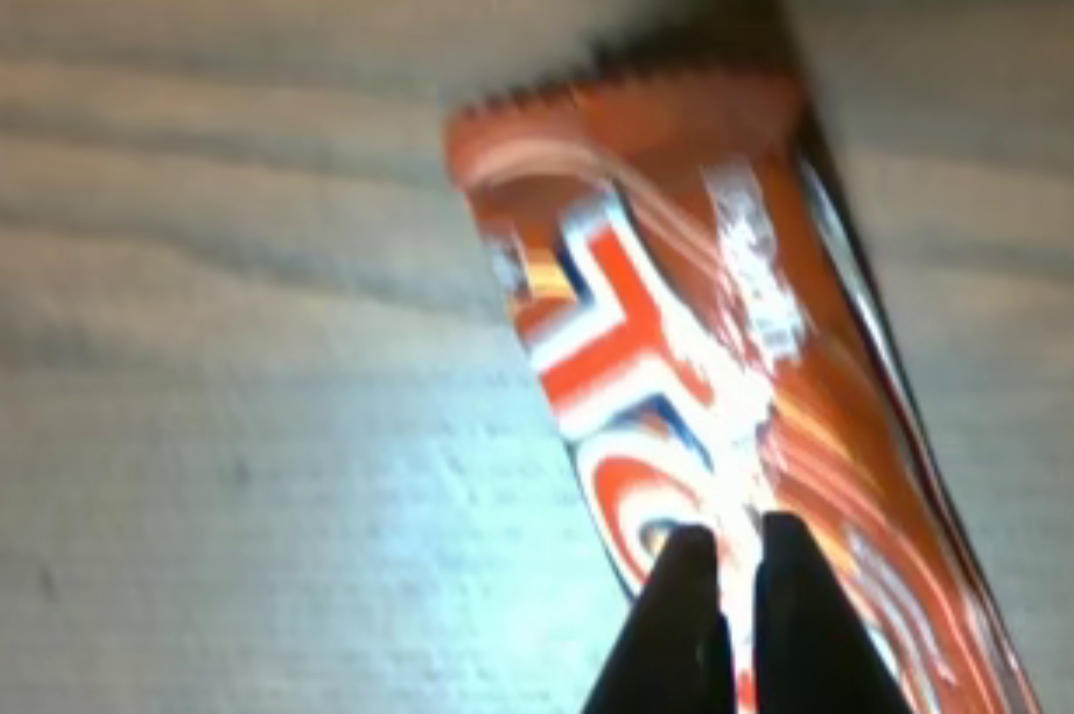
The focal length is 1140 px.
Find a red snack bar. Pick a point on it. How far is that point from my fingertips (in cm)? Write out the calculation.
Where the fingertips would meet: at (704, 619), depth ~ 9.5 cm
Red snack bar: at (690, 299), depth ~ 14.5 cm
Ahead = object depth - fingertip depth = 14.5 - 9.5 = 5.0 cm
Right of the fingertips ~ -0.2 cm
Down from the fingertips ~ -2.2 cm
Total distance = sqrt(ahead**2 + right**2 + down**2) = sqrt(5.0**2 + (-0.2)**2 + (-2.2)**2) = 5.5 cm
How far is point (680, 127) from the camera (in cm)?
14.5
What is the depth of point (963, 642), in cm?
16.3
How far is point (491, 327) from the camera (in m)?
0.166
